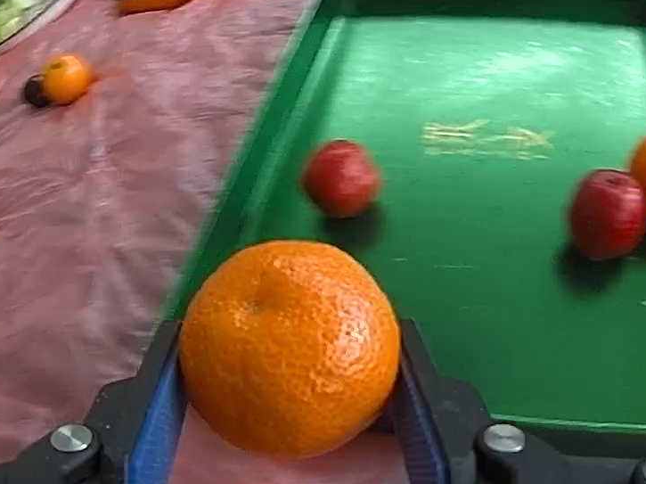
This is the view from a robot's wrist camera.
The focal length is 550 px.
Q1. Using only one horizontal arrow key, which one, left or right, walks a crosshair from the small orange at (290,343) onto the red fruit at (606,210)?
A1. right

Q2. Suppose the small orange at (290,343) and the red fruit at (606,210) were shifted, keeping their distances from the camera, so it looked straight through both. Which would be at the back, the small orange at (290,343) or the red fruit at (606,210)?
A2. the red fruit

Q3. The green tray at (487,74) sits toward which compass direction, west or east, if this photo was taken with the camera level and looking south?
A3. west

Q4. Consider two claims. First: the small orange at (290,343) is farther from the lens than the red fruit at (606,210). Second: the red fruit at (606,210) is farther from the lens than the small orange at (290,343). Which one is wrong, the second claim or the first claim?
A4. the first claim

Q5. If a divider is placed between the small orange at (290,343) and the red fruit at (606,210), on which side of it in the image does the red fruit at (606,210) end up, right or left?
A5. right

